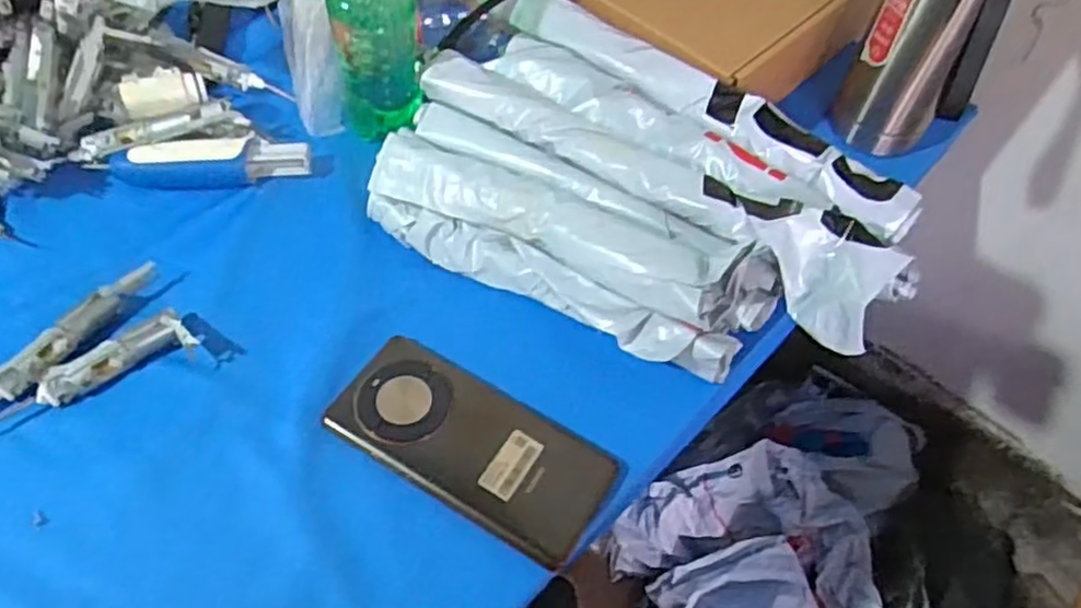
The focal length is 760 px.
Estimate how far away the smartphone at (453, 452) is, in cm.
44.8
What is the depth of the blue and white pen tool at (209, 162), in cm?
55.2
